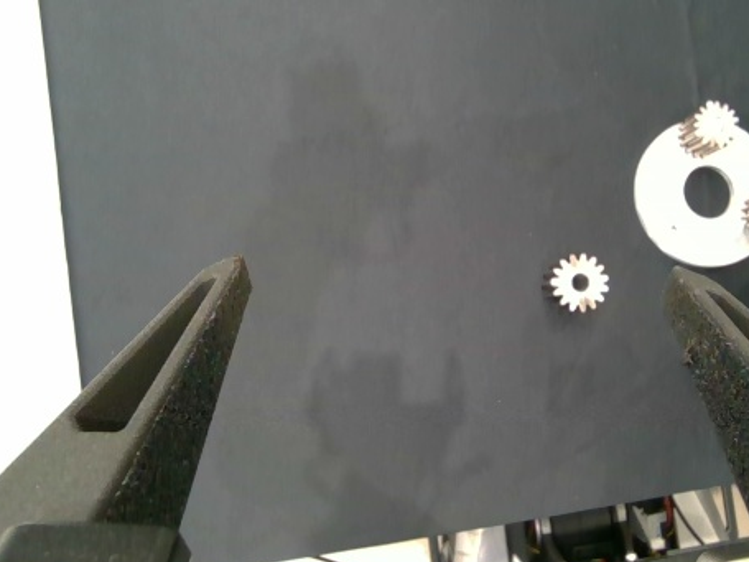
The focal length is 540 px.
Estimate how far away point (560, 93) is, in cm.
50.4
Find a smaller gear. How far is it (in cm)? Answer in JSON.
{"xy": [580, 279], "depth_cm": 46.7}
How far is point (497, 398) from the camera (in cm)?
47.9
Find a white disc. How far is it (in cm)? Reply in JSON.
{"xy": [703, 241], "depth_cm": 49.8}
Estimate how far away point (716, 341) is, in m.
0.104
